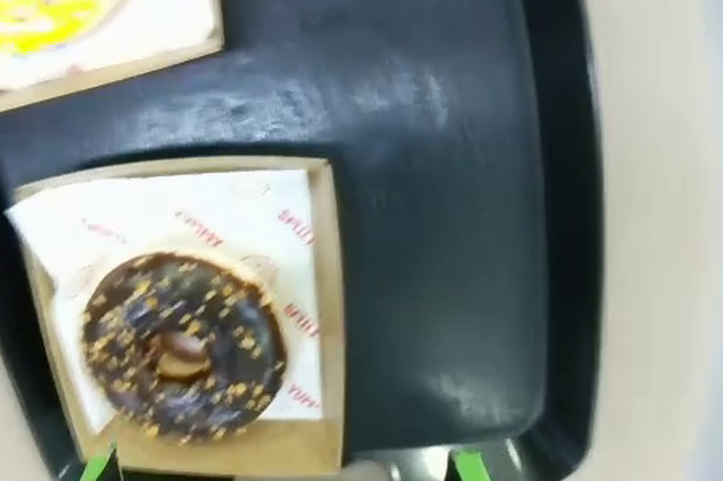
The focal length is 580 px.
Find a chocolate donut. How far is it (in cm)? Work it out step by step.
Location: (183, 343)
Edge pixels: (85, 355), (283, 337)
Size in pixels = sqrt((283 - 85)^2 + (355 - 337)^2) = 199 px
True size: about 8.8 cm
Distance = focal length * true size / size in pixels = 580 * 8.8 / 199 = 25.6 cm
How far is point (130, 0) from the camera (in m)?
0.204
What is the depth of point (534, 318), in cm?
25.7
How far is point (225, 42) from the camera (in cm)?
22.4
